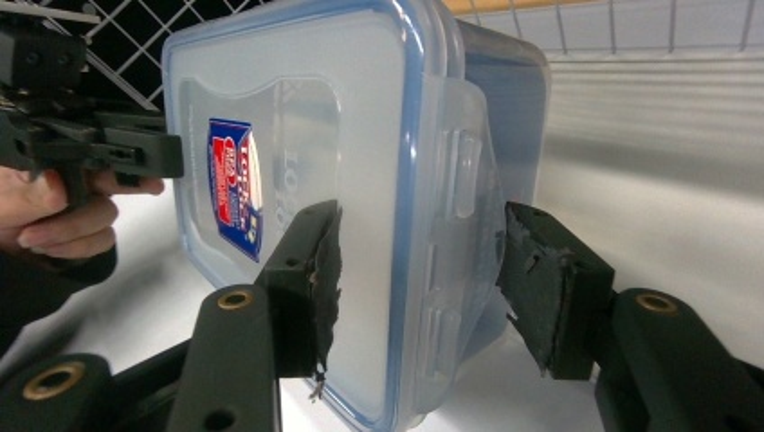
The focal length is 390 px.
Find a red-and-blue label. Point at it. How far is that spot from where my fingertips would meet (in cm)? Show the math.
Where the fingertips would meet: at (412, 238), depth ≈ 11.2 cm
Red-and-blue label: at (236, 188), depth ≈ 19.2 cm
Ahead = object depth - fingertip depth = 19.2 - 11.2 = 8.0 cm
Right of the fingertips ≈ -8.0 cm
Down from the fingertips ≈ -2.0 cm
Straight-line distance = √(ahead² + right² + down²) = √(8.0² + (-8.0)² + (-2.0)²) = 11.5 cm
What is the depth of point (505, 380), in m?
0.155
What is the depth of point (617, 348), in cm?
6.7
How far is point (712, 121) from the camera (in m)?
0.158
